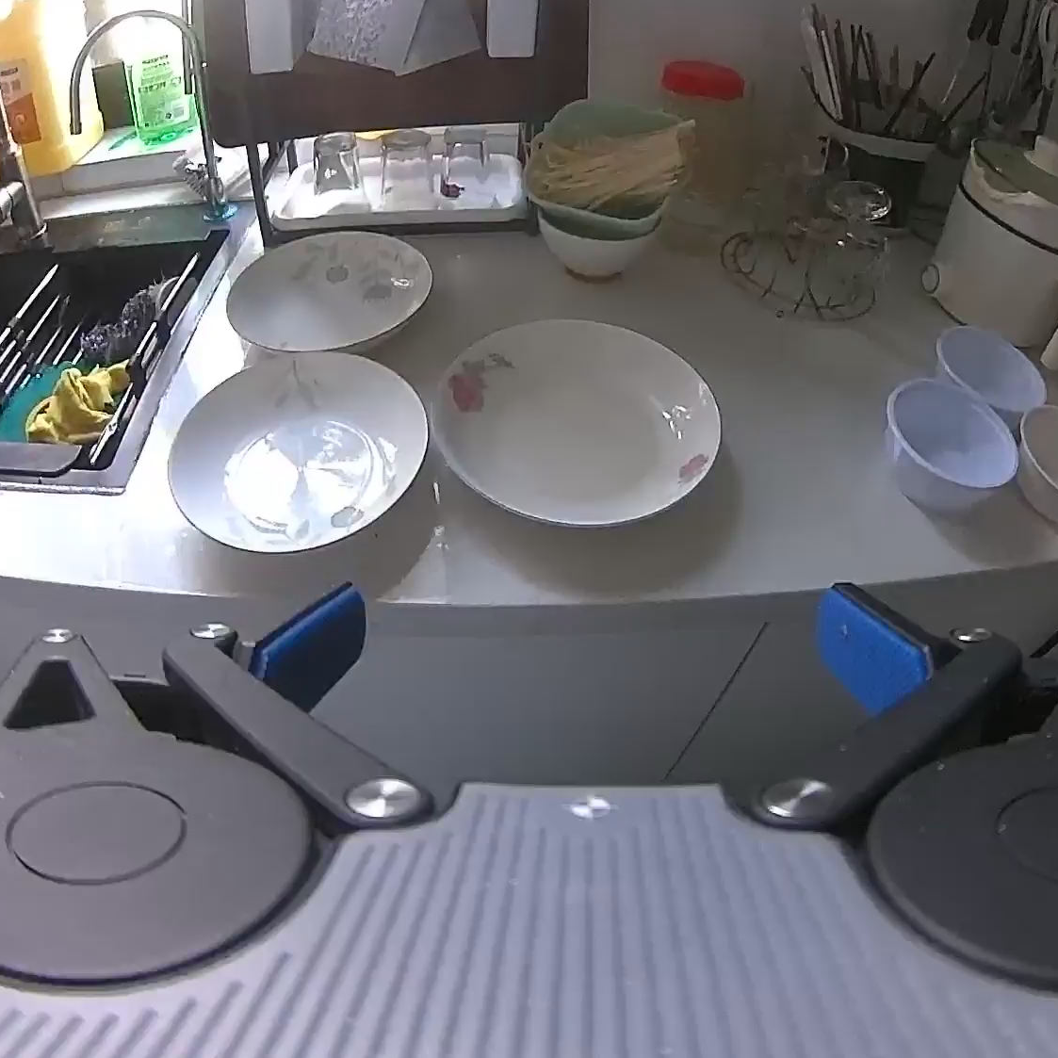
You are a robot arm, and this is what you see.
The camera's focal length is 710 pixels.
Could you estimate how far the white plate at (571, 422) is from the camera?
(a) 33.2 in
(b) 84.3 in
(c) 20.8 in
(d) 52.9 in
(c) 20.8 in

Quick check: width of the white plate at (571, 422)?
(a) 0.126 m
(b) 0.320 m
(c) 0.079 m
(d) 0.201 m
(d) 0.201 m

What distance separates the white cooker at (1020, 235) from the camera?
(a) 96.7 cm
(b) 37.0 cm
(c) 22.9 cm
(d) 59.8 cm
(d) 59.8 cm

